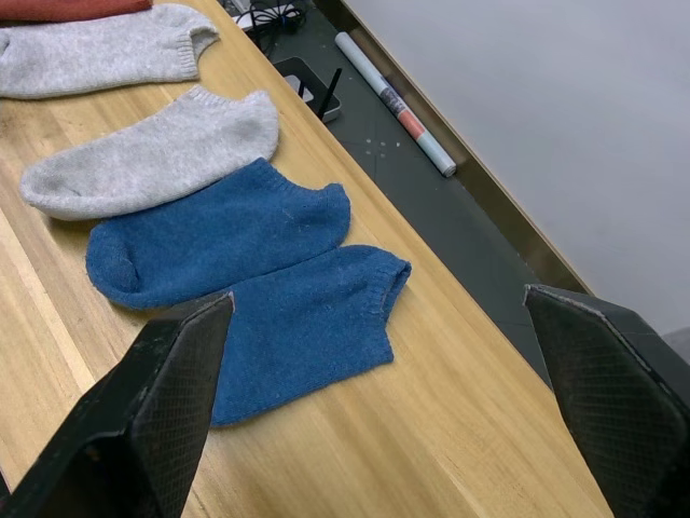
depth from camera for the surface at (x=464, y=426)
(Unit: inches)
10.3 in
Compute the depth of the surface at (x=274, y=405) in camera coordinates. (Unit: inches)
9.5 in
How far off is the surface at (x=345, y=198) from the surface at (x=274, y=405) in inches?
6.2 in
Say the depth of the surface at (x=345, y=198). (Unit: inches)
12.6 in
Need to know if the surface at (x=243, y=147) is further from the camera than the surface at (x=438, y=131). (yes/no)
no
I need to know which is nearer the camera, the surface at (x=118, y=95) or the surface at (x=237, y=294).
the surface at (x=237, y=294)
